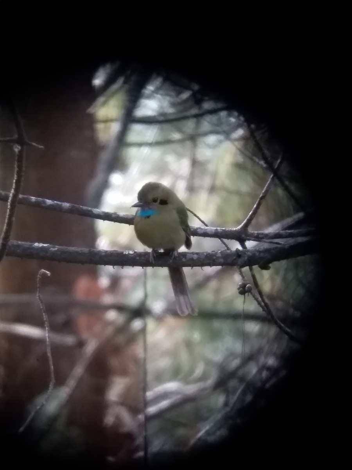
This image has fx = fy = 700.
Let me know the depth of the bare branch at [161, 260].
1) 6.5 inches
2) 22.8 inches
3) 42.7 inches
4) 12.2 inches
3
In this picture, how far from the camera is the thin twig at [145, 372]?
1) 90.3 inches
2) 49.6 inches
2
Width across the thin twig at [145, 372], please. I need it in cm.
0.5 centimetres.
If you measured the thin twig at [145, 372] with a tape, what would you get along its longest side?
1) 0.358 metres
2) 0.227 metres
1
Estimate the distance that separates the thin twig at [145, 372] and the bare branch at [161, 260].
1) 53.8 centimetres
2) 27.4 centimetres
2
